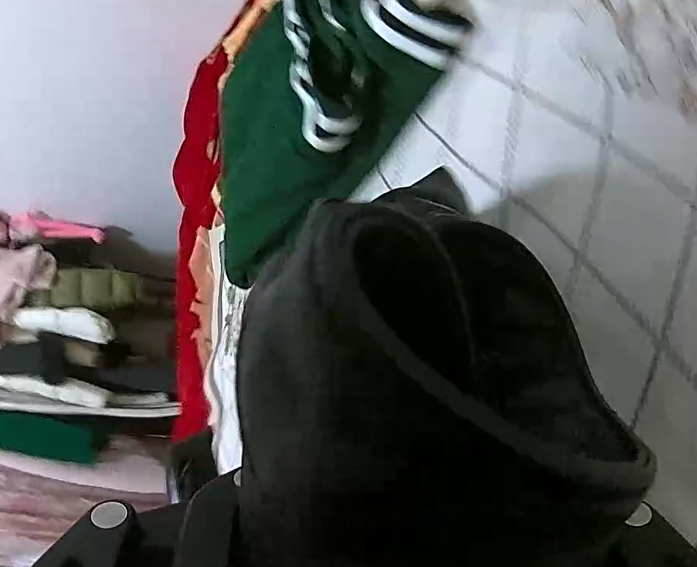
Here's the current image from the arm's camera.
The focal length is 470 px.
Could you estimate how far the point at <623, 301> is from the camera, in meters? 0.232 m
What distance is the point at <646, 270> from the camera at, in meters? 0.220 m
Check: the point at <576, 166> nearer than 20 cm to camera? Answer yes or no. no
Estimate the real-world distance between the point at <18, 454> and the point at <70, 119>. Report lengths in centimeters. 122.6 cm
